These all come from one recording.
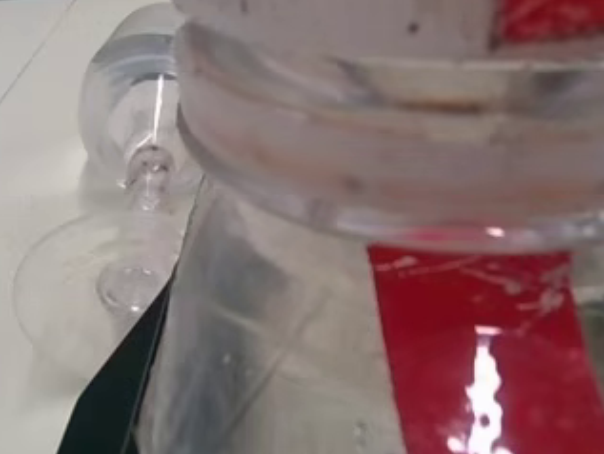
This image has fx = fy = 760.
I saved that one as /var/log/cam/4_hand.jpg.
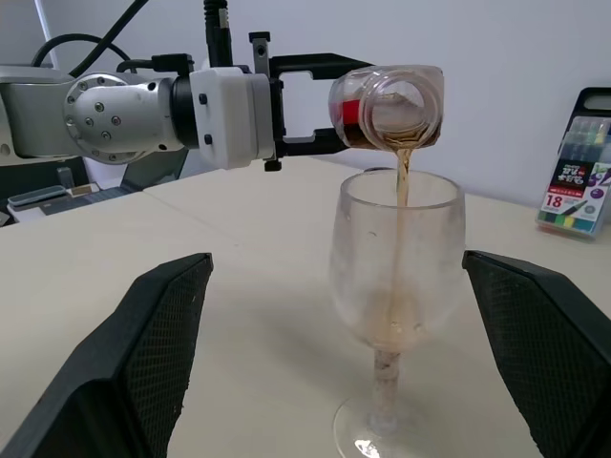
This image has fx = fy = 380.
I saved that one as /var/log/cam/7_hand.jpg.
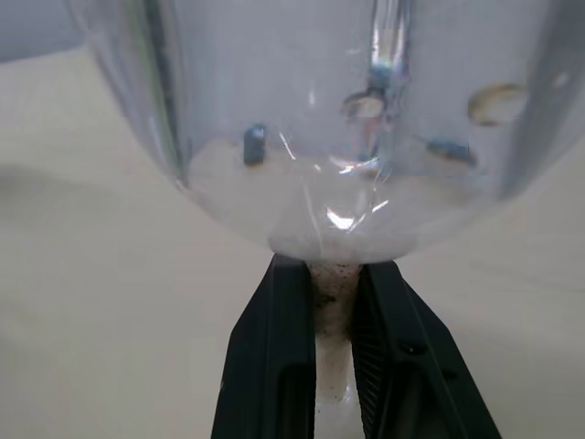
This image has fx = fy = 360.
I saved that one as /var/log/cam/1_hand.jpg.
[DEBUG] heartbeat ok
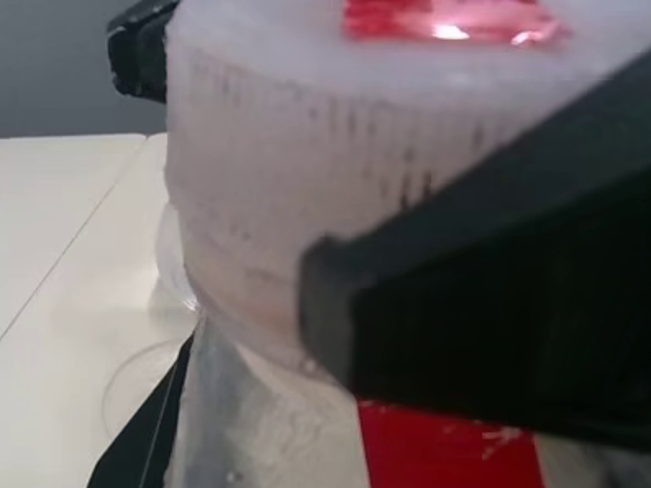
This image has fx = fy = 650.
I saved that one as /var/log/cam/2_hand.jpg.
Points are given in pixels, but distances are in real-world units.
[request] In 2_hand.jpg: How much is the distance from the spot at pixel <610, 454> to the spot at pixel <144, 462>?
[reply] 4.7 centimetres.
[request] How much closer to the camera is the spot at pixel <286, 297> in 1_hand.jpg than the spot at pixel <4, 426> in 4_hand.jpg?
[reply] 17.3 centimetres.
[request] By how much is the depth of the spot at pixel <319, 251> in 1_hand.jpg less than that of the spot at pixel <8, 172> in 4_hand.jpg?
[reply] 28.2 centimetres.
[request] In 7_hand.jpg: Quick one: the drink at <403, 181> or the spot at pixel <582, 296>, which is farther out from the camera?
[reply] The drink at <403, 181>.
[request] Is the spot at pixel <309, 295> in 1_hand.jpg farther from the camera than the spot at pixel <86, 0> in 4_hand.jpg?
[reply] No.
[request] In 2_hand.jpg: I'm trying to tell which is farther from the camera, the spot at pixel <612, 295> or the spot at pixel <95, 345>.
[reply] The spot at pixel <95, 345>.
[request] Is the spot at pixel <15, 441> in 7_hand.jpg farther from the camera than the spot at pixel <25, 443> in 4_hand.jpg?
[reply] No.
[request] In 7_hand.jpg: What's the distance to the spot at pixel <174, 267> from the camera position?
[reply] 8.3 centimetres.
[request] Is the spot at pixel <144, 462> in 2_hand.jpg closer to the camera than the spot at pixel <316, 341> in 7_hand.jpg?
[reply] Yes.
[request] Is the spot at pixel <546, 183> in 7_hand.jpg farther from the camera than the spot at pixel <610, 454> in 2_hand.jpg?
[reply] Yes.
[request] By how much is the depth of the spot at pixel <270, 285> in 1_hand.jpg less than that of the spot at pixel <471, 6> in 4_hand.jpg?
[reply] 2.3 centimetres.
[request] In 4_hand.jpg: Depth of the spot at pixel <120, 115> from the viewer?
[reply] 28.7 centimetres.
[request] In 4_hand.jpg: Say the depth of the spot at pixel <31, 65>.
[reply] 45.4 centimetres.
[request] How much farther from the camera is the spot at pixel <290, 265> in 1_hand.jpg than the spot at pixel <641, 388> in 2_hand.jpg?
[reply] 2.9 centimetres.
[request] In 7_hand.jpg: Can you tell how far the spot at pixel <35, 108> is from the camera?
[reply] 22.3 centimetres.
